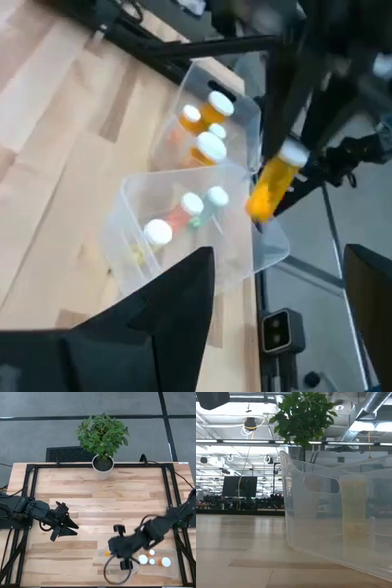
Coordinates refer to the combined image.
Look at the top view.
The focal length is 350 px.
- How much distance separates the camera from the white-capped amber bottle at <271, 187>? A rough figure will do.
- about 265 mm
